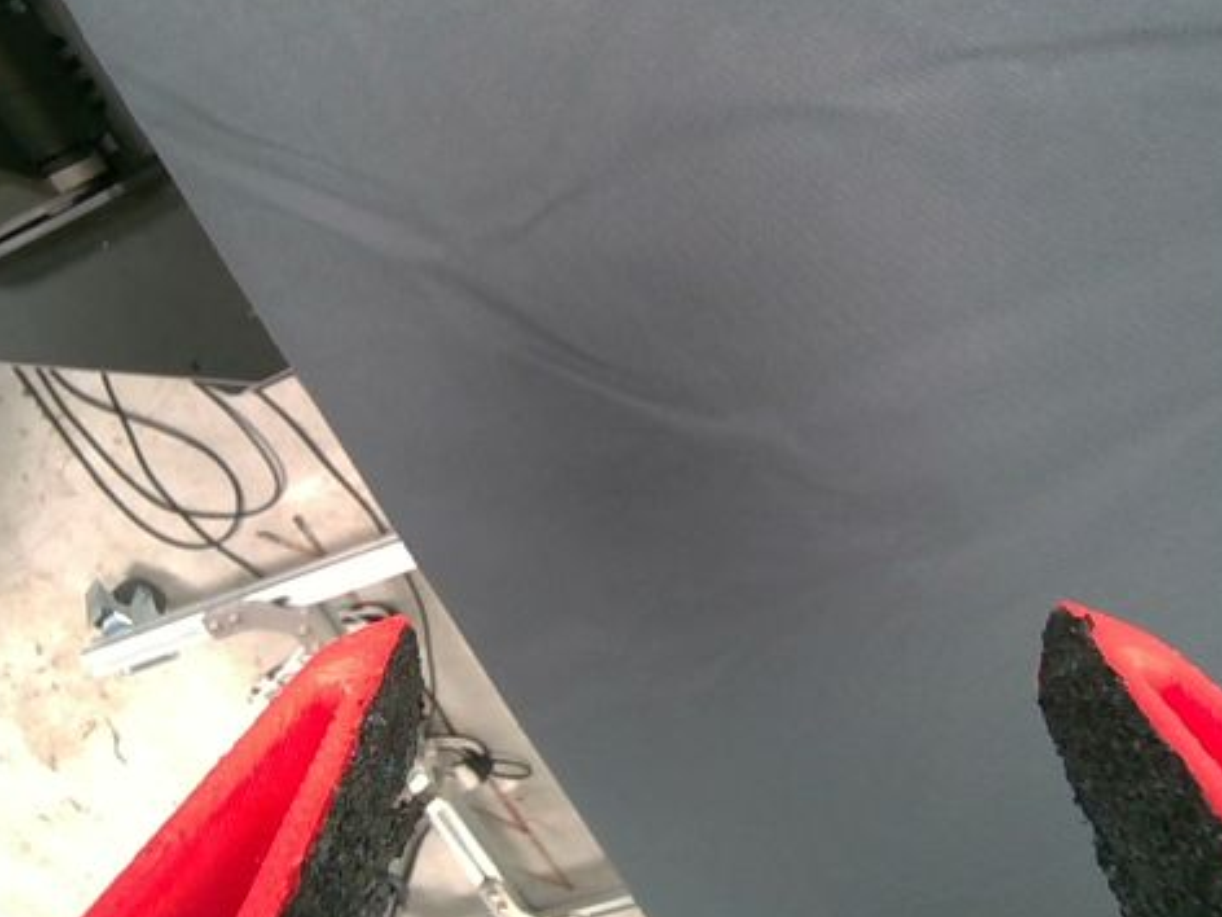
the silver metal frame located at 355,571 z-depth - 143 cm.
